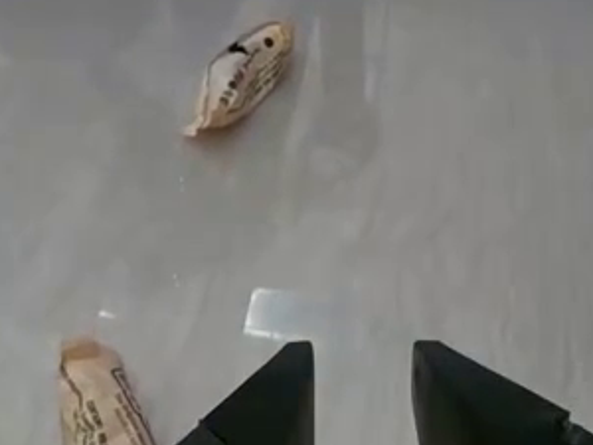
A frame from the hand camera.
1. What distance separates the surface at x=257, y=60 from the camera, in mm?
303 mm
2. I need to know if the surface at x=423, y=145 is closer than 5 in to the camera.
no
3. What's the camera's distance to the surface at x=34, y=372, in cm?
21.1 cm
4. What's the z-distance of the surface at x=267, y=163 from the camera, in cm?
28.2 cm
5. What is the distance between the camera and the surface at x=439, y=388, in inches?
3.4 in
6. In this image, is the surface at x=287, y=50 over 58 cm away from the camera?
no
